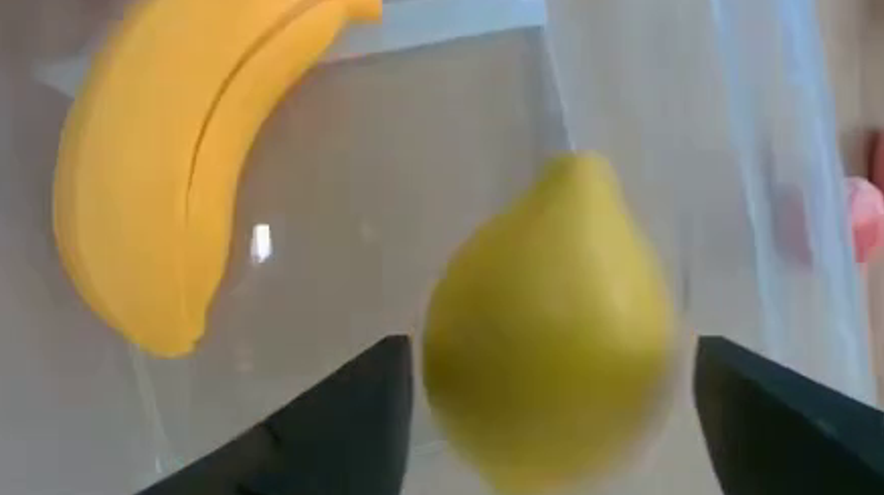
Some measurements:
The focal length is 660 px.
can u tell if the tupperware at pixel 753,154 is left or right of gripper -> right
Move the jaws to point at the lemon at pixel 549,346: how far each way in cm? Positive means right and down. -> (-0.4, -0.5)
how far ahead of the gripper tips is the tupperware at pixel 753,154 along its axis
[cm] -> 9.9
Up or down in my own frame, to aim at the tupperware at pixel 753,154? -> up
